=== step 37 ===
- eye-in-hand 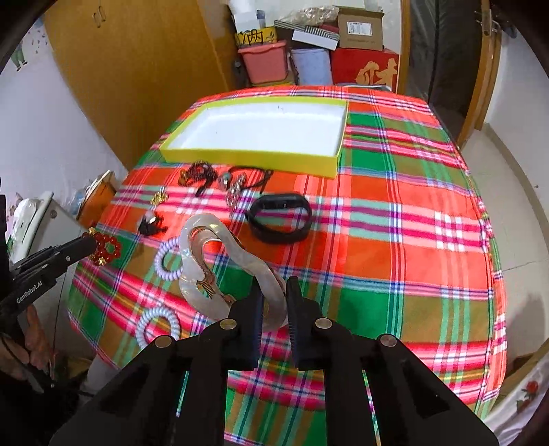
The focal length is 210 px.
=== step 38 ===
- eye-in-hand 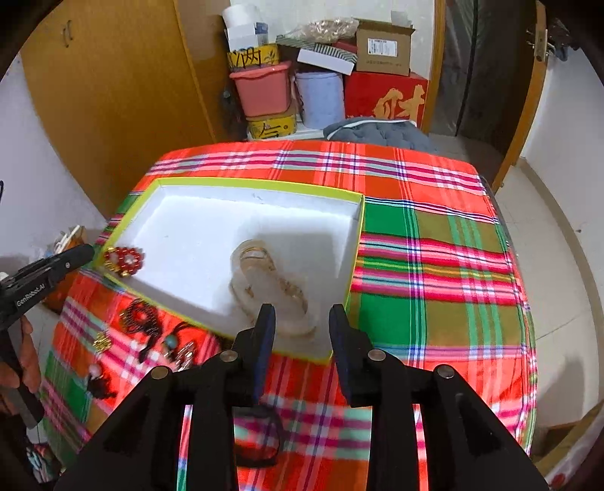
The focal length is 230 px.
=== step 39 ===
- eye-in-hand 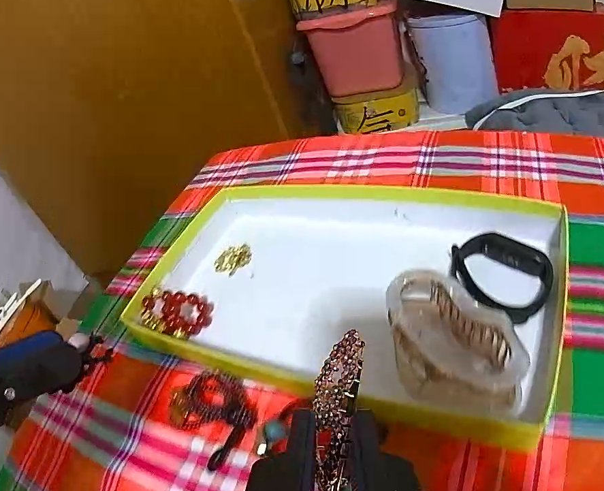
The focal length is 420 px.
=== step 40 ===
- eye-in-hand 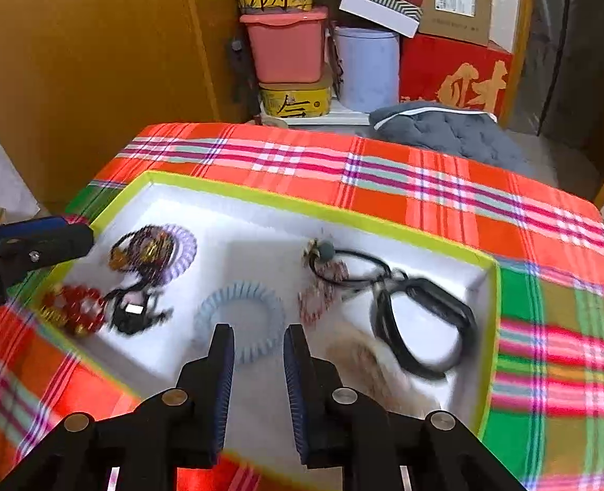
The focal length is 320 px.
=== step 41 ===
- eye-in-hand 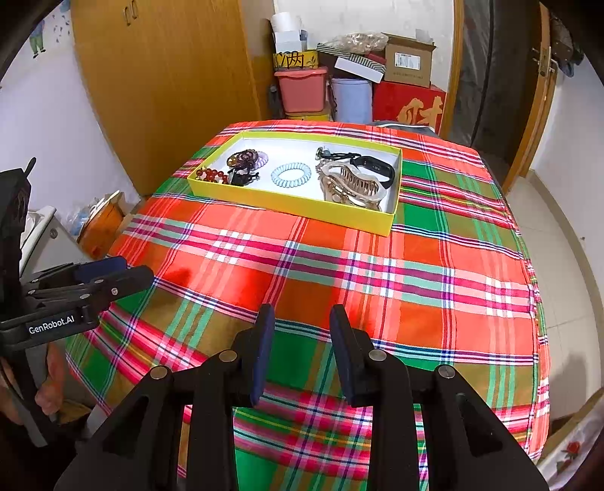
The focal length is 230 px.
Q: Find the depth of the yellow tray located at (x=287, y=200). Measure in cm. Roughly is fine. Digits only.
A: 25
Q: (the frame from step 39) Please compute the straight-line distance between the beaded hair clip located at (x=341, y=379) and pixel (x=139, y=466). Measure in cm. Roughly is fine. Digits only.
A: 17
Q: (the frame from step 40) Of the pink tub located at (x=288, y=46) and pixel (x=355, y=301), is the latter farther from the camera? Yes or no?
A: No
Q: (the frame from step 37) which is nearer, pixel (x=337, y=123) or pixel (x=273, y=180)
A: pixel (x=273, y=180)
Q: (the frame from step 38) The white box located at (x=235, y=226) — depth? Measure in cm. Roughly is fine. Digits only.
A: 24
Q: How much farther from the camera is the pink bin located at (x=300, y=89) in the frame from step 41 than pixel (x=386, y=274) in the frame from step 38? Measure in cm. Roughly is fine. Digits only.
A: 61
